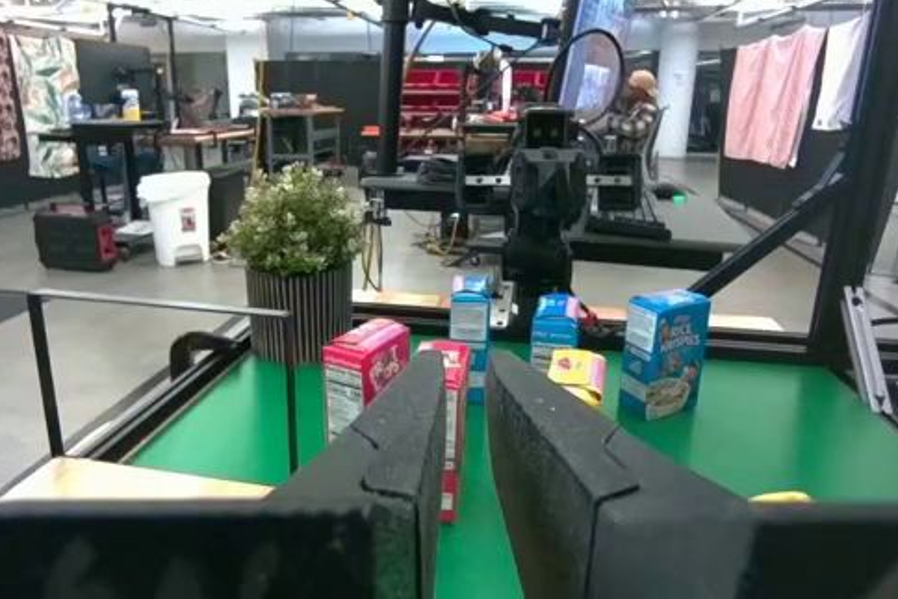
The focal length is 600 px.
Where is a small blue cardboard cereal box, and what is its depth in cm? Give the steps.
Pixel: (668, 314)
Opposite edges: (656, 417), (671, 292)
Size in pixels = sqrt((671 - 656)^2 + (417 - 292)^2) = 126 px
Real size ≈ 12.9 cm
Distance = focal length * real size / size in pixels = 600 * 12.9 / 126 = 61.4 cm
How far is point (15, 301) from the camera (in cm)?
339.0
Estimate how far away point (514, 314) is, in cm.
81.3
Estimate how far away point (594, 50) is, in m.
1.03
